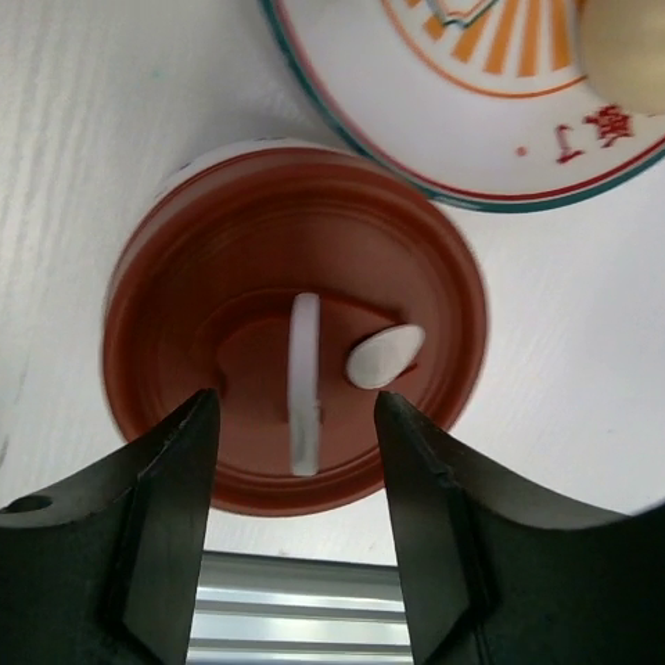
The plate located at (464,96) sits 12 cm from the gripper's fingertips.
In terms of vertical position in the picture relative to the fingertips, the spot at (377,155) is further up.
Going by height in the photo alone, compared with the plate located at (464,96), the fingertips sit lower.
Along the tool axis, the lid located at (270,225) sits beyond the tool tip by 3 cm.
